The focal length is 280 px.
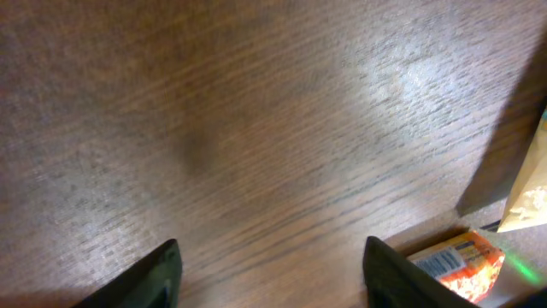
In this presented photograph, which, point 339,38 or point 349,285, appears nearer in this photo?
point 339,38

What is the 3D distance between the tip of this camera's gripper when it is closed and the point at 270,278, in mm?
70

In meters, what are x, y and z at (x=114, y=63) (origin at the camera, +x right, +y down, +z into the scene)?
(-0.046, -0.026, 0.079)

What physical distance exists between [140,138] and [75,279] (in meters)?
0.07

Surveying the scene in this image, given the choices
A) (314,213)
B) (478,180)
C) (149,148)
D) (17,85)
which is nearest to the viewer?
(17,85)

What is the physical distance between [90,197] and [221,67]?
0.07 meters

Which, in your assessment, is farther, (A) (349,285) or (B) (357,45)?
(A) (349,285)

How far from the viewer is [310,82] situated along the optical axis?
10.1cm

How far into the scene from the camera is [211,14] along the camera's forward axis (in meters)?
0.08

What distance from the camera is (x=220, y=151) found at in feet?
0.34

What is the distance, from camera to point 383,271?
78 mm

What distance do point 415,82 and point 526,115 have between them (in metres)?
0.09

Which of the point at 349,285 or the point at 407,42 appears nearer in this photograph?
the point at 407,42

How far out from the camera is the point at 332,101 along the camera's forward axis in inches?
4.25

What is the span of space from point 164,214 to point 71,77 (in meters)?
0.06

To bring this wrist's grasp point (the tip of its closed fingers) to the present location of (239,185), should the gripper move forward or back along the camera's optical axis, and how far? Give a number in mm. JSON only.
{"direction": "forward", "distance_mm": 20}

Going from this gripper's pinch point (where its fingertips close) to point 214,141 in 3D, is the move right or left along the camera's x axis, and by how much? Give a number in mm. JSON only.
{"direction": "left", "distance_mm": 21}

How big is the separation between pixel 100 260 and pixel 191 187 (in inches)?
1.97

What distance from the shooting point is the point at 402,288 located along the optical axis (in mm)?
68

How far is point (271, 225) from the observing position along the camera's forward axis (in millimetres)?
134

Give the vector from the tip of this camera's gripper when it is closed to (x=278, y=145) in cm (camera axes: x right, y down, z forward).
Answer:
(0.2, -3.7, 1.6)

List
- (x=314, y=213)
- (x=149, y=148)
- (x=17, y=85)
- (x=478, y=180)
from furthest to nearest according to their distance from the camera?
(x=478, y=180), (x=314, y=213), (x=149, y=148), (x=17, y=85)

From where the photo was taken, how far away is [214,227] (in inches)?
4.84

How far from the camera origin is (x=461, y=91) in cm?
12.6

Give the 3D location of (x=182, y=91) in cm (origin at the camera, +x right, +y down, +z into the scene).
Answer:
(-2.9, -2.0, 8.9)

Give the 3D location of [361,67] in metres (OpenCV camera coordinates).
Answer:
(0.033, -0.033, 0.104)

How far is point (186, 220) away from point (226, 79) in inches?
2.44
